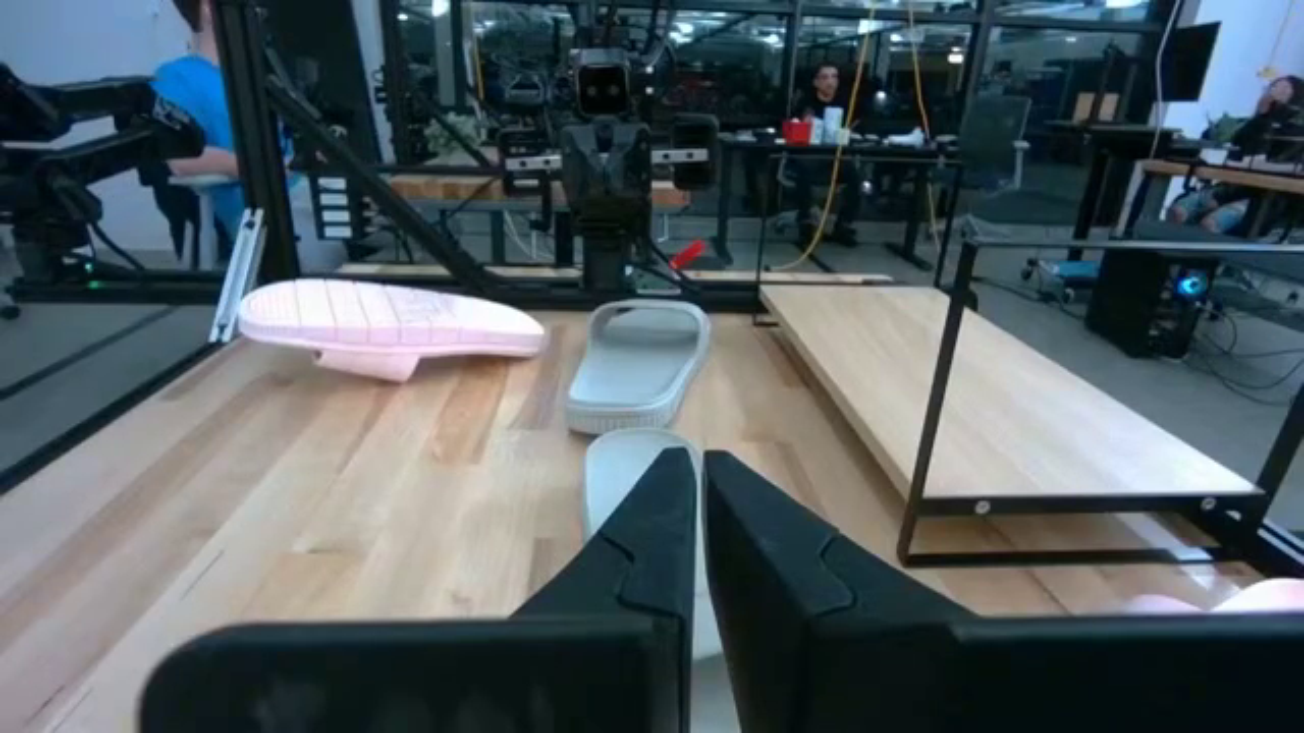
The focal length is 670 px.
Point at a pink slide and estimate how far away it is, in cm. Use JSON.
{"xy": [373, 326], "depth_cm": 52.7}
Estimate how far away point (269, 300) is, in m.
0.534
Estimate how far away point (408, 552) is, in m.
0.360
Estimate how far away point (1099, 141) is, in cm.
351.9
